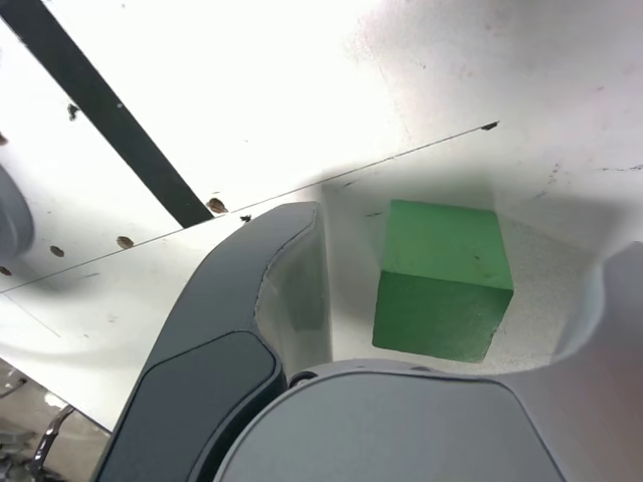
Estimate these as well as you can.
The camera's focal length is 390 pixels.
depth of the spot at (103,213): 0.189m
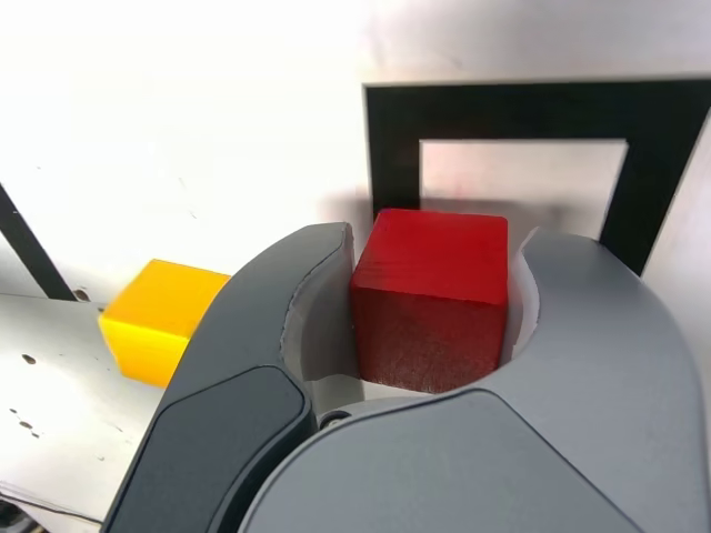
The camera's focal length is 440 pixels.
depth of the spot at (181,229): 0.188m
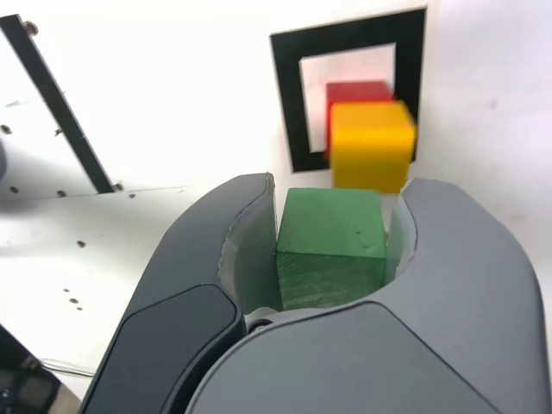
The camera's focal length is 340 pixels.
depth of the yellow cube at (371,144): 0.171m
